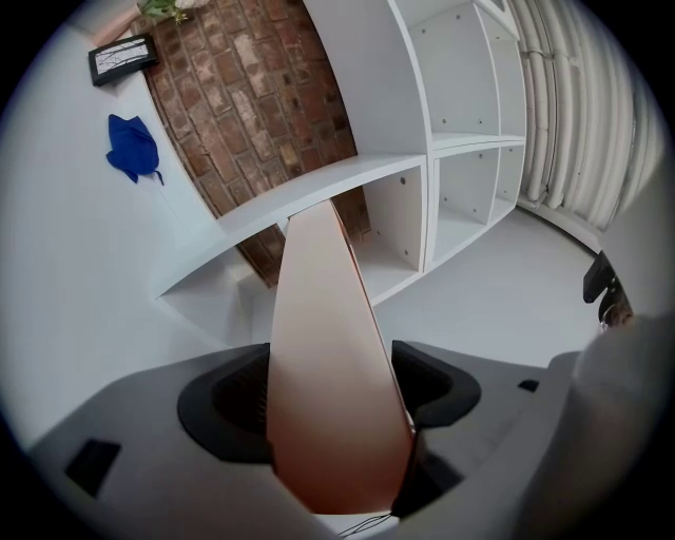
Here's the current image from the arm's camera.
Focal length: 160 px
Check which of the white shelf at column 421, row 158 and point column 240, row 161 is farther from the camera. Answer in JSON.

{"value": "point column 240, row 161"}

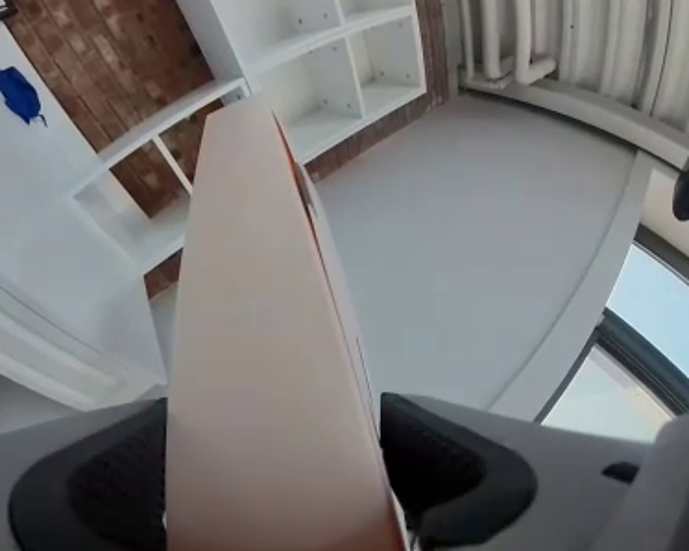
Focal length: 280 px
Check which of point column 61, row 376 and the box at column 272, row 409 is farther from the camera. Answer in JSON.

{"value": "point column 61, row 376"}

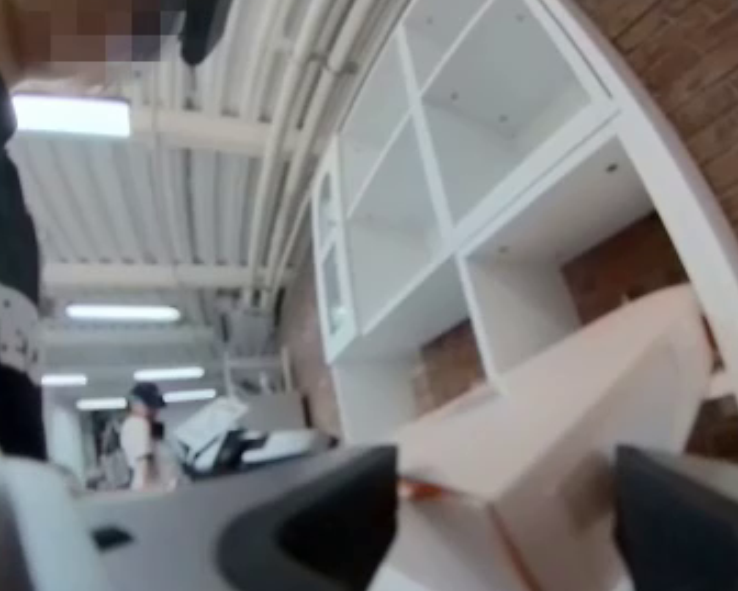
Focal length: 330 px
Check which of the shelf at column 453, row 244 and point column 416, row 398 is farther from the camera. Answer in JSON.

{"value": "point column 416, row 398"}

